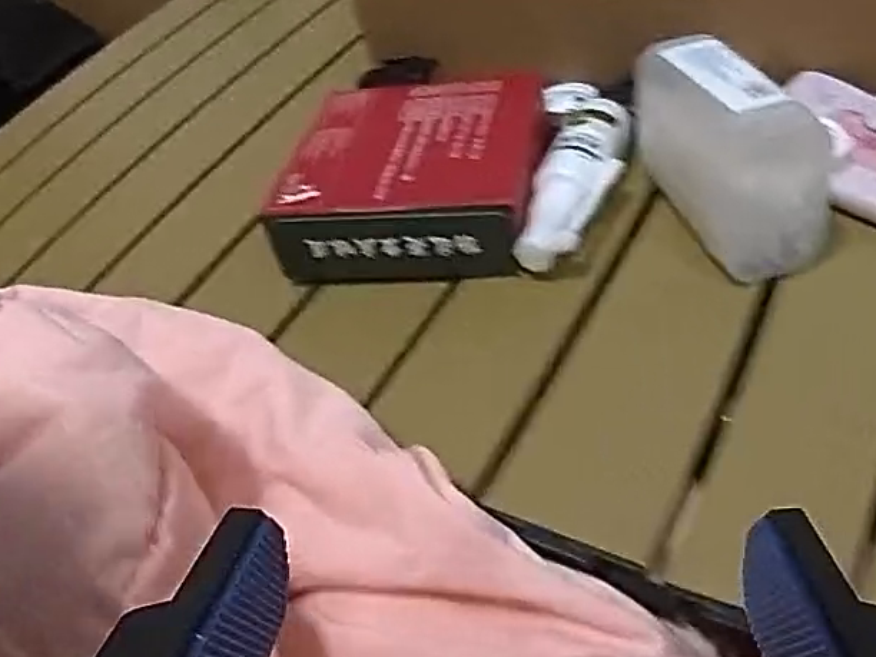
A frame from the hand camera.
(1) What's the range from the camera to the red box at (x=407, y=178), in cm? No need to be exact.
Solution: 34 centimetres
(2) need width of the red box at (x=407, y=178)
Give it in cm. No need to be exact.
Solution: 11 centimetres
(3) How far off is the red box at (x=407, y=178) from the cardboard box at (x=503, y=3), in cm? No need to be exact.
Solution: 12 centimetres
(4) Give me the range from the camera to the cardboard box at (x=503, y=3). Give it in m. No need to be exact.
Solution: 0.41 metres
